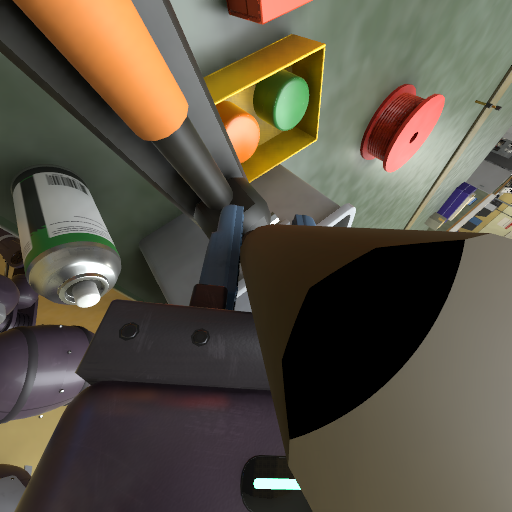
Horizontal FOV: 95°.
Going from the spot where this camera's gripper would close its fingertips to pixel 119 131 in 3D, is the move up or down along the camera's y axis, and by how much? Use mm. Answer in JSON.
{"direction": "up", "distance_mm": 49}

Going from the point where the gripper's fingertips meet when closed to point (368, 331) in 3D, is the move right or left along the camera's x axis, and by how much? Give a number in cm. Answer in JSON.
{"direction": "right", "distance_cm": 1.8}

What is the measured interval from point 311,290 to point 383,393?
2.44 inches

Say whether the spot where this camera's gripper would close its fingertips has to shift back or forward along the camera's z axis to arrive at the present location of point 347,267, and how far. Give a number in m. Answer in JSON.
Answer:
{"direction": "back", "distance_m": 0.072}

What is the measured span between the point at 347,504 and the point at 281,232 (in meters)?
0.04

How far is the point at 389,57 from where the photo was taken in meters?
0.43

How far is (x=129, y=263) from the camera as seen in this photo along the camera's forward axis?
386 millimetres

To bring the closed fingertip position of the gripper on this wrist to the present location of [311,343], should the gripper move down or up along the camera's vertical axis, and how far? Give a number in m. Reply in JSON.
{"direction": "down", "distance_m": 0.030}

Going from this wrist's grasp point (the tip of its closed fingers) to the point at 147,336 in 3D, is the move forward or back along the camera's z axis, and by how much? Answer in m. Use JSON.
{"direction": "back", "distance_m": 0.072}

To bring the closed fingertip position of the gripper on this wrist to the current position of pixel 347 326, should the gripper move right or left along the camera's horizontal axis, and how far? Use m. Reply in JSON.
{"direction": "right", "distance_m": 0.016}

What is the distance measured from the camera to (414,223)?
5.648 ft

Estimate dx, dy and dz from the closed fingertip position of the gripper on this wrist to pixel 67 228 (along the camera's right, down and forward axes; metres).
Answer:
(-0.154, -0.011, 0.054)

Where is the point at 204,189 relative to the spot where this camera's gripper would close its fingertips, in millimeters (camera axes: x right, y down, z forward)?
(-36, -31, 14)

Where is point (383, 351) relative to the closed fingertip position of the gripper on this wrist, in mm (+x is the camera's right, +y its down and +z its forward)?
(18, 27, -90)

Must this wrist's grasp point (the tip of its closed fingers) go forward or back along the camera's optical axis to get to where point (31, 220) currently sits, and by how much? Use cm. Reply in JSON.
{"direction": "forward", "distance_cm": 5.9}

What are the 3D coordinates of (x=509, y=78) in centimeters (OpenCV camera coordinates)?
(90.7, -63.5, 83.5)

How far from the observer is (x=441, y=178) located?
4.035 feet

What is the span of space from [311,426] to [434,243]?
26mm

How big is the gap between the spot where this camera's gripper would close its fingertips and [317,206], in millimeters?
237

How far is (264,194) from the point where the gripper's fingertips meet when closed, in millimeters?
257
